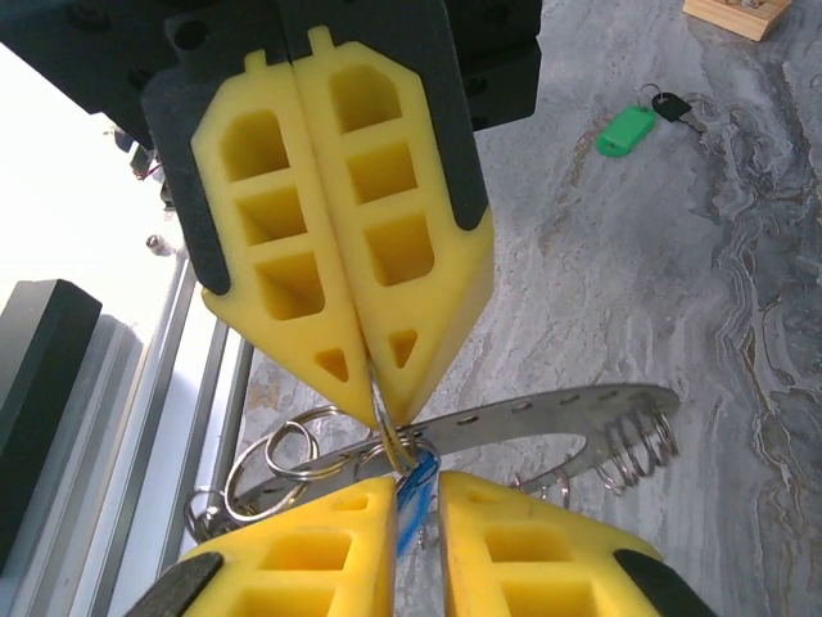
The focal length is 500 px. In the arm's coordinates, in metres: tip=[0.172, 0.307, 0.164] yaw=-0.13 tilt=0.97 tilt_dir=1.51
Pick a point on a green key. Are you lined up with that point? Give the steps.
Green key: pixel (626, 130)
Spot straight below the gripper: (453, 555)
Gap right in the picture ≈ 0.123 m
Gap up in the picture ≈ 0.240 m
Picture right, in the arm's axes = (cos(yaw), sin(yaw)) = (cos(-0.13), sin(-0.13)) = (0.992, -0.130)
Picture up, in the arm's axes = (-sin(yaw), cos(yaw)) = (0.130, 0.992)
Move = gap right · picture right + gap up · picture up = 0.123 · (0.992, -0.130) + 0.240 · (0.130, 0.992) = (0.153, 0.222) m
Goal = tip + move = (0.172, 0.307) + (0.153, 0.222) = (0.325, 0.529) m
Length of the move = √(0.153² + 0.222²) = 0.270 m
Lined up (within 0.02 m)? 0.270 ≥ 0.02, so no
